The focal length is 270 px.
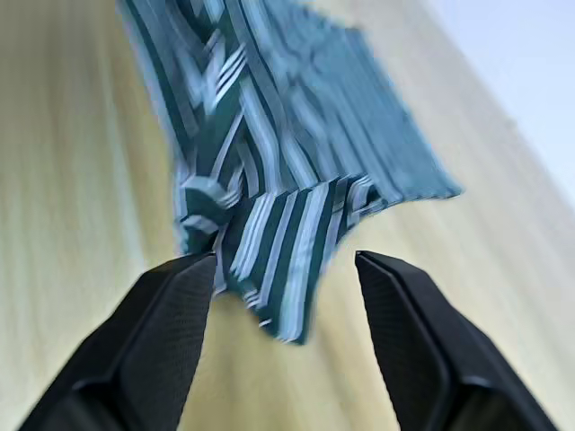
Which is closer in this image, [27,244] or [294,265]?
[27,244]

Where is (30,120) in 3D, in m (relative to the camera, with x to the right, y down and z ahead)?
(-0.139, -0.061, 0.146)

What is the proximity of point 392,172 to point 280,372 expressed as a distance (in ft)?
0.773

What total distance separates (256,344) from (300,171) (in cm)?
13.3

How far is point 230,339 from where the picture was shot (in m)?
0.141

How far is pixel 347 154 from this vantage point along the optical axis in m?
0.266

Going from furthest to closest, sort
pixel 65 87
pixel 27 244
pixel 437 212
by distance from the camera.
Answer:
pixel 437 212 → pixel 65 87 → pixel 27 244

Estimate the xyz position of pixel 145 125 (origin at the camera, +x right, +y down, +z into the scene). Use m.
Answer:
(-0.092, -0.069, 0.176)

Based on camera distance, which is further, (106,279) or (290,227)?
(290,227)

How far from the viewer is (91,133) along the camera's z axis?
15.9cm

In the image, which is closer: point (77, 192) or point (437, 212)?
point (77, 192)

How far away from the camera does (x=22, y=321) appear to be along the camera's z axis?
0.110 metres

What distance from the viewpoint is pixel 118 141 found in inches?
6.45

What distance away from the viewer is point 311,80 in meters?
0.296

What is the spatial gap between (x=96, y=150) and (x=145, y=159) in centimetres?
2.5

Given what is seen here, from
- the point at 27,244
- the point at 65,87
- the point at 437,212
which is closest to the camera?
the point at 27,244

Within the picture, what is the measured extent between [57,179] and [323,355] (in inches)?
6.79

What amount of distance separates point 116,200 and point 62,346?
74 mm

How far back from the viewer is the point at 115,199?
0.148 metres

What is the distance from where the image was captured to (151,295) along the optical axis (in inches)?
2.52

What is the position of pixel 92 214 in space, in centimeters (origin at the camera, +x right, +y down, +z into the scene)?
(-10.0, -0.9, 14.0)

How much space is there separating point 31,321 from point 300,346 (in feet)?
0.409

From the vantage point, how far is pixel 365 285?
9.5 cm
